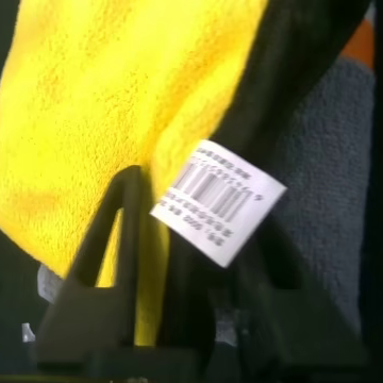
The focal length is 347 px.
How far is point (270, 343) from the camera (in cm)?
6.9
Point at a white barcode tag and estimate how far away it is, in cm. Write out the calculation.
Position in the image: (220, 200)
Edges: (182, 173), (256, 229)
Span in pixels = sqrt((256 - 182)**2 + (229 - 173)**2) = 93 px
True span ~ 2.2 cm
Distance from the camera = focal length * true span / span in pixels = 347 * 2.2 / 93 = 8.2 cm
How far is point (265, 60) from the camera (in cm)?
9.1
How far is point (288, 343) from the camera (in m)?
0.07
